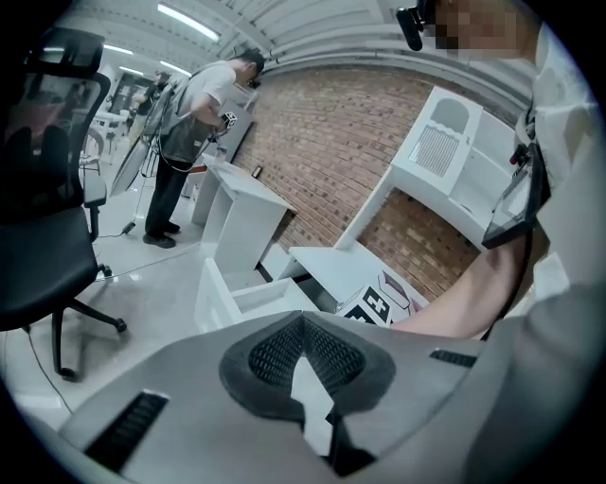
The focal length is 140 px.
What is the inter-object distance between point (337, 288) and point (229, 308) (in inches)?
11.22

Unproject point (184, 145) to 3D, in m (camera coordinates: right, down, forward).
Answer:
(-0.720, -0.598, 0.625)

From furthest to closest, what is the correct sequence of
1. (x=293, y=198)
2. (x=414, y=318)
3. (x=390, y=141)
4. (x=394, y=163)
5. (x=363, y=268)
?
(x=293, y=198) > (x=390, y=141) > (x=363, y=268) > (x=394, y=163) > (x=414, y=318)

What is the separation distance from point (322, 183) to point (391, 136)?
65.2cm

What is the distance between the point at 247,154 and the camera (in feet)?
5.670

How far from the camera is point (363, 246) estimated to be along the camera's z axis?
879 mm

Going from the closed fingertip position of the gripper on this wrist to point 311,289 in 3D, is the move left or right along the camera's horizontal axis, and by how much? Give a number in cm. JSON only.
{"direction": "right", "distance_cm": 4.3}

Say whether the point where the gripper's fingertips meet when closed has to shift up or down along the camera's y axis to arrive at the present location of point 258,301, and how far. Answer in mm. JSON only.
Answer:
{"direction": "down", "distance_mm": 135}

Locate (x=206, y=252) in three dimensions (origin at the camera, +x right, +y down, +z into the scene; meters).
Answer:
(-0.813, 0.091, 1.094)

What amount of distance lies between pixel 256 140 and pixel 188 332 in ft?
7.107

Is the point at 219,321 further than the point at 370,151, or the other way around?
the point at 370,151

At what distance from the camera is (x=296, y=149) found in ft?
4.167

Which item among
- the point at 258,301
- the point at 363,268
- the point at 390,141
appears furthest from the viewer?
the point at 390,141

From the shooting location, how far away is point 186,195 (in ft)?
5.616

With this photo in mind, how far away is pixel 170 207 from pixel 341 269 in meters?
1.256

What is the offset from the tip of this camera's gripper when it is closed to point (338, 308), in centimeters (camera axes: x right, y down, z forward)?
(5.8, 6.6, 12.9)

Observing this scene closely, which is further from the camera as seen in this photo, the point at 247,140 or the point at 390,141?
the point at 247,140

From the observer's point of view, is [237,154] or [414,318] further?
[237,154]

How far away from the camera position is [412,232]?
2.492 ft

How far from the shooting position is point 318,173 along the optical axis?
3.723 feet

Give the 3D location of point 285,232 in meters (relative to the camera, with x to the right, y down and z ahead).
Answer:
(-0.152, -0.095, 1.314)

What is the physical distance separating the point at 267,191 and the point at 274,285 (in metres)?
0.994

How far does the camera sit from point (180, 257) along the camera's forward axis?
960 mm

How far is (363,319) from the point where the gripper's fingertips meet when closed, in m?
0.112

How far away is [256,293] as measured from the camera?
0.388 metres

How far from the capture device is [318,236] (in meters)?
1.131

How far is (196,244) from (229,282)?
0.513m
